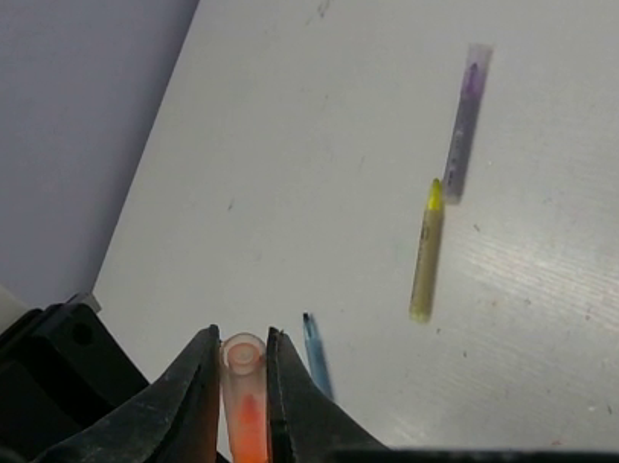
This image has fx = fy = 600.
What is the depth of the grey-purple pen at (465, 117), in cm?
45.5
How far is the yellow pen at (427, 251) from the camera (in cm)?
44.3
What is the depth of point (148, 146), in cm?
77.4
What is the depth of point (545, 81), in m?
0.401
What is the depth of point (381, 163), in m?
0.487
